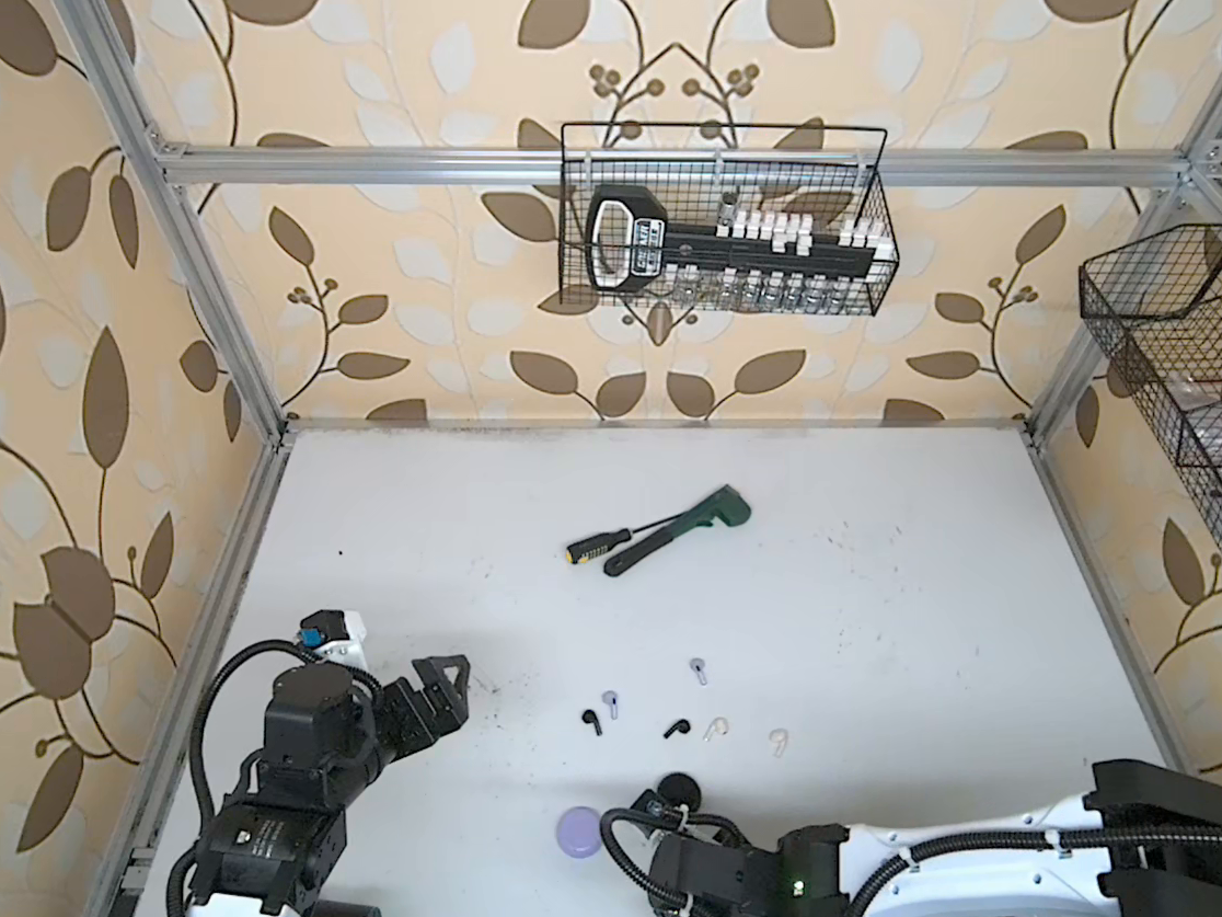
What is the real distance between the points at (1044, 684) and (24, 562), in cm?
109.3
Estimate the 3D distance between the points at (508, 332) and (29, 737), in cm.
71.9
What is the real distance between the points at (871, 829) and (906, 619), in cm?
51.3
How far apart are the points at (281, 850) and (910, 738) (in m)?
0.677
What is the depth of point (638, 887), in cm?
59.2
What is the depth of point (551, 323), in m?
1.119
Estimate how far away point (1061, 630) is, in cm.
100.1
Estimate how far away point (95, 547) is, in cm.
86.3
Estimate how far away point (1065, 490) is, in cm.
121.0
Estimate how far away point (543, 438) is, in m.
1.217
